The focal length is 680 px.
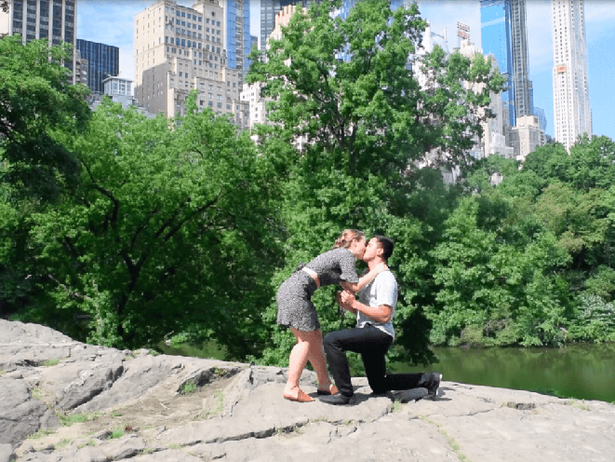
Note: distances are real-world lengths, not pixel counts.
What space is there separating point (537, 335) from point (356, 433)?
37.2 m

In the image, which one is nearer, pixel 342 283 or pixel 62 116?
pixel 342 283

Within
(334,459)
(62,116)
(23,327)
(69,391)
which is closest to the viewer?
(334,459)

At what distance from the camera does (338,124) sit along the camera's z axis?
63.5 feet

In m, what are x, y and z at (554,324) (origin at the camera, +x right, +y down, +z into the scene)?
(13.73, 5.19, 37.04)

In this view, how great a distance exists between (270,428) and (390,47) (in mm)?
14462

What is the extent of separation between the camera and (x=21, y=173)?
1561 cm

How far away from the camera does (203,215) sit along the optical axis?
67.3ft

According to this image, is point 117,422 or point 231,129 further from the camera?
point 231,129

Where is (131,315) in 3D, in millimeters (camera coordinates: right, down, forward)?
(-4631, 2222, 18239)

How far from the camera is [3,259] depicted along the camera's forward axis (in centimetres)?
1904

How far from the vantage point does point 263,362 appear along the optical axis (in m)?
17.8

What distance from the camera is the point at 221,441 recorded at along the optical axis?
5196 mm

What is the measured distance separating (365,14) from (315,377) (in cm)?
1401

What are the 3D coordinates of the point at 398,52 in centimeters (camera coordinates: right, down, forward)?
(244, -476, 1805)

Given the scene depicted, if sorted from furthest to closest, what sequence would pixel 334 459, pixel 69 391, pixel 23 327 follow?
1. pixel 23 327
2. pixel 69 391
3. pixel 334 459

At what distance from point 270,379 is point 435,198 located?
41.3ft

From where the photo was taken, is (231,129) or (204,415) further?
(231,129)

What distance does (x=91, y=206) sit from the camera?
18.5 metres

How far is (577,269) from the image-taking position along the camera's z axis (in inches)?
1892

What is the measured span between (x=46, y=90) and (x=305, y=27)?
8.10 meters

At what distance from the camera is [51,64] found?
1554 cm

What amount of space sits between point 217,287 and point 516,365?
2157 cm
